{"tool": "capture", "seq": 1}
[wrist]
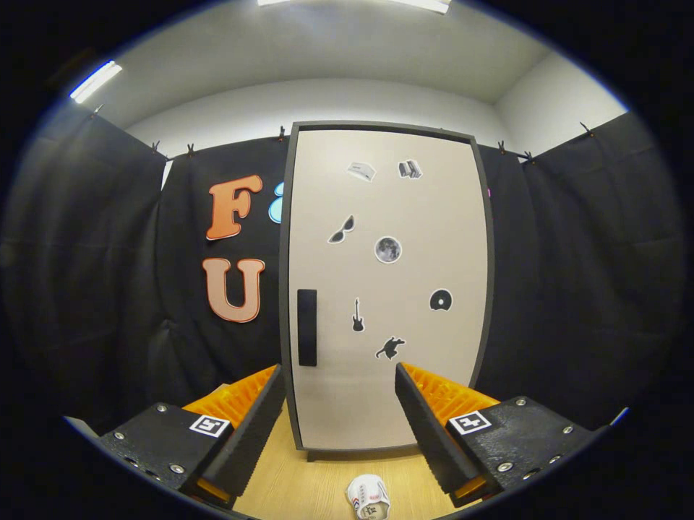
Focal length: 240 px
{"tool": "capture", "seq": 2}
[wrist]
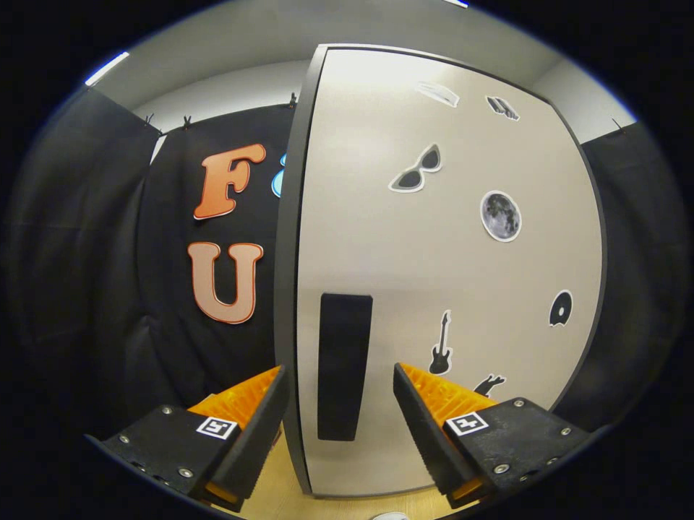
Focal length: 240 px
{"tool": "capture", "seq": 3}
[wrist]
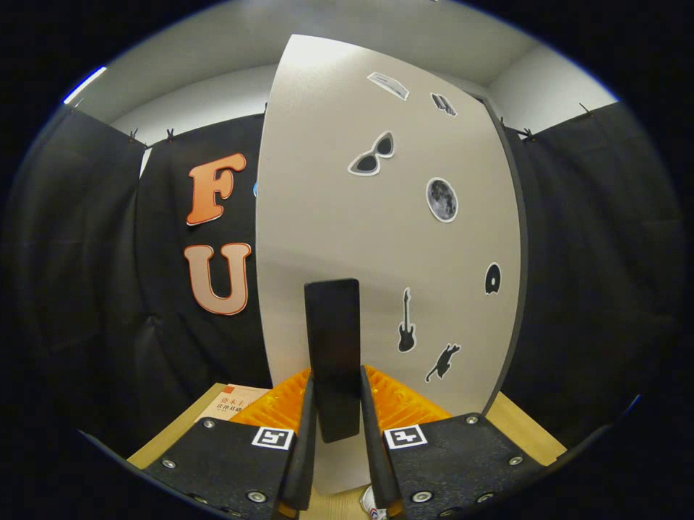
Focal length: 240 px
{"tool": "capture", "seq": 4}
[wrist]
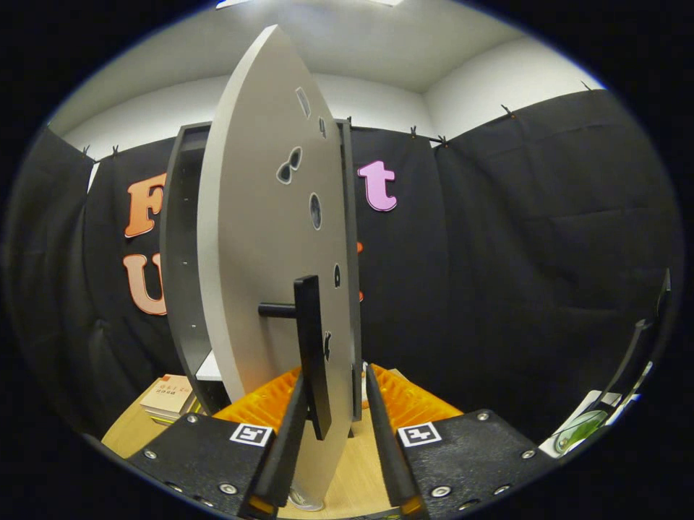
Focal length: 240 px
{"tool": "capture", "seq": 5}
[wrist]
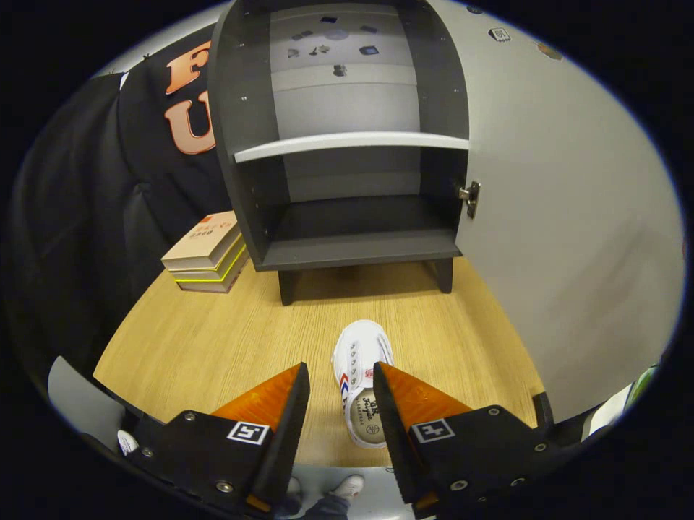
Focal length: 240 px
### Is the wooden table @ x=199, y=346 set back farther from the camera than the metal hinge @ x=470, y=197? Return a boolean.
true

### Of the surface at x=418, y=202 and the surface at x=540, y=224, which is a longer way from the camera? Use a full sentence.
Between the surface at x=418, y=202 and the surface at x=540, y=224, the object deeper in the scene is the surface at x=418, y=202.

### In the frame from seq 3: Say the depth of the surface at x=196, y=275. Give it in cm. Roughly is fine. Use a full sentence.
Relative to the camera, the surface at x=196, y=275 sits at a depth of 76 cm.

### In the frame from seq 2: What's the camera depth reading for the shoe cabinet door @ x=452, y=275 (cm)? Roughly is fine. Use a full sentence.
In camera coordinates, the shoe cabinet door @ x=452, y=275 has a depth of 16 cm.

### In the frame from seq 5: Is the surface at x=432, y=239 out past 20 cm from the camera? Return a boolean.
true

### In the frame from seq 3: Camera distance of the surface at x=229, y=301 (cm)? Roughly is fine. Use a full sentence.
Along the camera's viewing axis, the surface at x=229, y=301 is 76 cm out.

